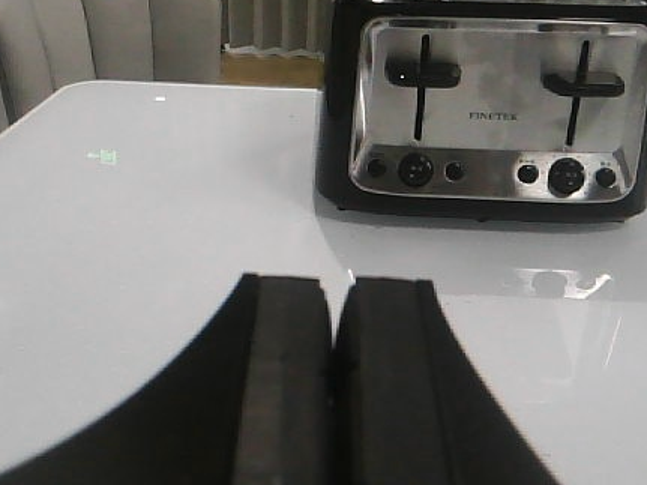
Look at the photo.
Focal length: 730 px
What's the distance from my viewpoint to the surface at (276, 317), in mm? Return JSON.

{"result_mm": 106}

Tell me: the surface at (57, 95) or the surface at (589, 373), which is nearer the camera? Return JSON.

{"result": "surface at (589, 373)"}

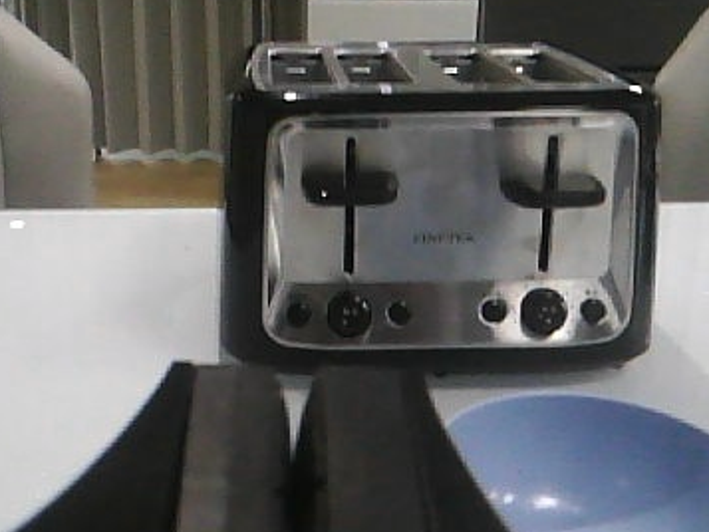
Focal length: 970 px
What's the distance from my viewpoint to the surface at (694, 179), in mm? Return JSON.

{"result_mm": 1718}

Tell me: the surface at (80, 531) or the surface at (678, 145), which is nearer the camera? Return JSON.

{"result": "surface at (80, 531)"}

